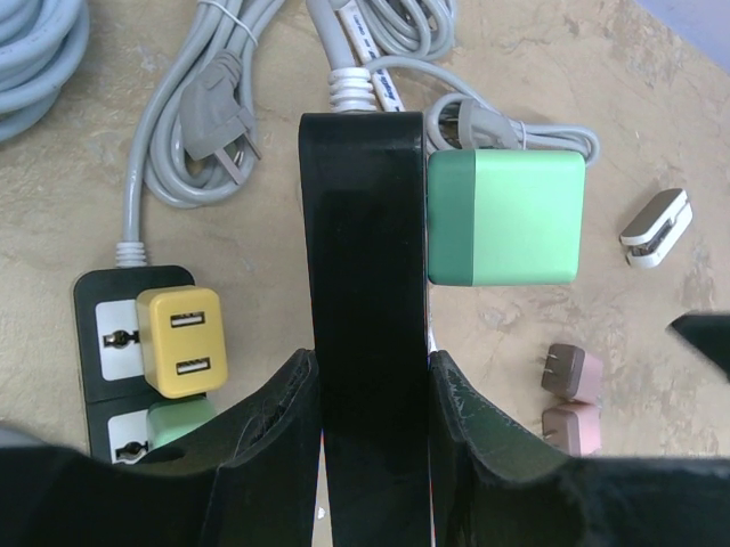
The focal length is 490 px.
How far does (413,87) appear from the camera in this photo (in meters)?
0.343

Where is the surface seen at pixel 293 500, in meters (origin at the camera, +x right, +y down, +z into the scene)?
(-0.014, 0.046, 0.100)

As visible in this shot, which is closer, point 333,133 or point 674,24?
point 333,133

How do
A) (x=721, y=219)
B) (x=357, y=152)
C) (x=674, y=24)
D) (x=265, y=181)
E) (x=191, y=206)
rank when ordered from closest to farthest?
(x=357, y=152) < (x=191, y=206) < (x=265, y=181) < (x=674, y=24) < (x=721, y=219)

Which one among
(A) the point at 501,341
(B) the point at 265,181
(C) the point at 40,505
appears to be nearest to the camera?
(C) the point at 40,505

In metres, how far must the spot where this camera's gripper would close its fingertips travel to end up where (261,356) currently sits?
0.150

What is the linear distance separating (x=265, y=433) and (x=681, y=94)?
0.646 m

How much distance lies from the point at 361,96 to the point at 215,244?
0.159 metres

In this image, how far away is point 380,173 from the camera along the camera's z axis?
0.120 metres

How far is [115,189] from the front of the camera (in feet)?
0.814

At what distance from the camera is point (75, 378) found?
9.35 inches

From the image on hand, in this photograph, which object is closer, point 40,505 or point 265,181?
point 40,505

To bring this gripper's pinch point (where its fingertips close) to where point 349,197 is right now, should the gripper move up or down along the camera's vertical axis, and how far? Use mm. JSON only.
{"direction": "up", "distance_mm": 45}

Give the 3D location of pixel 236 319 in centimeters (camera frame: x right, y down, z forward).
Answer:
(-7.0, 2.5, 27.6)

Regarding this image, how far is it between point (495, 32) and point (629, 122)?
0.644ft

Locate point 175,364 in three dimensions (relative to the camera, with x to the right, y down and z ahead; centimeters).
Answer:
(-7.0, 3.4, 18.8)

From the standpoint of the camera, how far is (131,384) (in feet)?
0.721

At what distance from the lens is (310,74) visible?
30.3 cm

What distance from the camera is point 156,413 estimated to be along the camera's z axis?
0.207 m

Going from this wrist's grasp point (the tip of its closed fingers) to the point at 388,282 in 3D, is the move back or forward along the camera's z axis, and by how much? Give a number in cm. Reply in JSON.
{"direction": "back", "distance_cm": 2.1}

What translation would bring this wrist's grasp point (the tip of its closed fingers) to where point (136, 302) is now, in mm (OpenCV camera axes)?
(-99, -14, 63)

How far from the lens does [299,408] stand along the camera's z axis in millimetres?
102

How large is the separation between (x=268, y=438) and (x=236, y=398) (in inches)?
7.99

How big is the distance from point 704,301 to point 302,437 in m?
0.617

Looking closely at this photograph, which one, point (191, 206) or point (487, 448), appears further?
point (191, 206)

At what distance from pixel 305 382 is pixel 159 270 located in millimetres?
142

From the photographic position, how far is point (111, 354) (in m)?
0.217
